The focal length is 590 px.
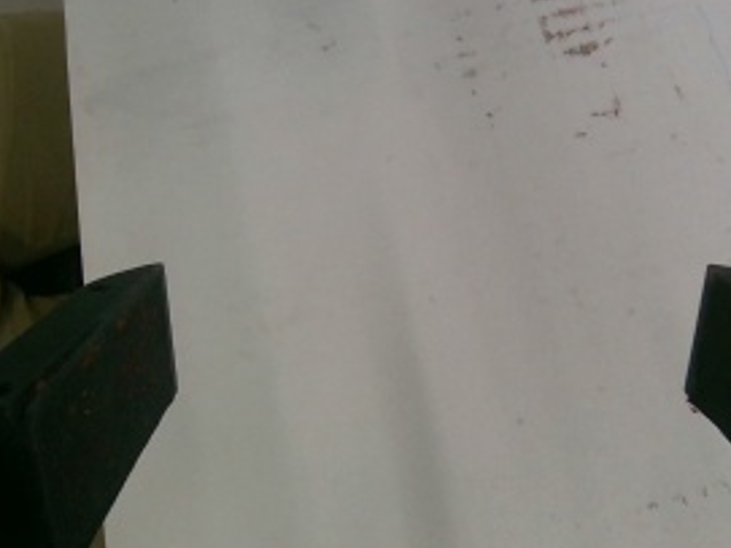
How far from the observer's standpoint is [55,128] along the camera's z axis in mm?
390

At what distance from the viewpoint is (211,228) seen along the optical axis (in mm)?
255

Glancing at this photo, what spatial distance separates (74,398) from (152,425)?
22 mm

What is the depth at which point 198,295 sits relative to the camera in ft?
0.812

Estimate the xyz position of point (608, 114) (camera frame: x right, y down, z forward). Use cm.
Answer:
(11.0, -7.2, 26.1)

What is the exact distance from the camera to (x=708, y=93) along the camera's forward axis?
0.262 meters

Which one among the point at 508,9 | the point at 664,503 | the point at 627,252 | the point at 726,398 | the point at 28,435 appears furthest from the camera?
the point at 508,9

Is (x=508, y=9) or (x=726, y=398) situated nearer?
(x=726, y=398)

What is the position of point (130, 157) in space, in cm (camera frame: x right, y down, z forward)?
(-10.6, -5.2, 26.4)

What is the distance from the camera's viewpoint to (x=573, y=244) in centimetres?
24.7

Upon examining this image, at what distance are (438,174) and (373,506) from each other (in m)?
0.139

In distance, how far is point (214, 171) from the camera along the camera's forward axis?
0.855ft

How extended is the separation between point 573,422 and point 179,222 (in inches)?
7.19

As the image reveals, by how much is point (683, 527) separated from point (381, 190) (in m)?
0.176

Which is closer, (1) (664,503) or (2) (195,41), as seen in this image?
(1) (664,503)

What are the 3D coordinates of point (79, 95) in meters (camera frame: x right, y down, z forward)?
(-0.133, -0.083, 0.272)

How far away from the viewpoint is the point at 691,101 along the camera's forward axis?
0.261m

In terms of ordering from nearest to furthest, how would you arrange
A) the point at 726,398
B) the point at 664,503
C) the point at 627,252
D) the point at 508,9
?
the point at 726,398
the point at 664,503
the point at 627,252
the point at 508,9

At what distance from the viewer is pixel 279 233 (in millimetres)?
253

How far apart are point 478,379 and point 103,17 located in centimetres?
24.4

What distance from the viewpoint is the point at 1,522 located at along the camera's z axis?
2.55 inches

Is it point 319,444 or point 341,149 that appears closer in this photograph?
point 319,444

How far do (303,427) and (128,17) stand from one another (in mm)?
211
